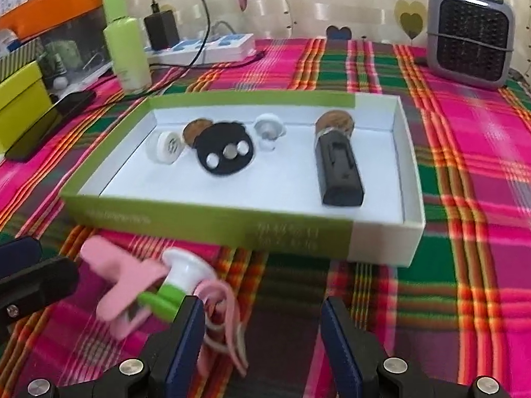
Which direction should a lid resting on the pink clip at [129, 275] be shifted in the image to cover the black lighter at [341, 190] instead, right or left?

Right.

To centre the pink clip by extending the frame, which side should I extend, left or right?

Left.

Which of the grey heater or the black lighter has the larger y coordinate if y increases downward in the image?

The black lighter.

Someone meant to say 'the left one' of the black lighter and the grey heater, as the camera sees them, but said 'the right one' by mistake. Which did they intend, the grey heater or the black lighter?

The black lighter.

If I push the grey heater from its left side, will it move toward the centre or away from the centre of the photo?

Away from the centre.

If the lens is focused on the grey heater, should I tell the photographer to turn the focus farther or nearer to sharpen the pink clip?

Nearer.

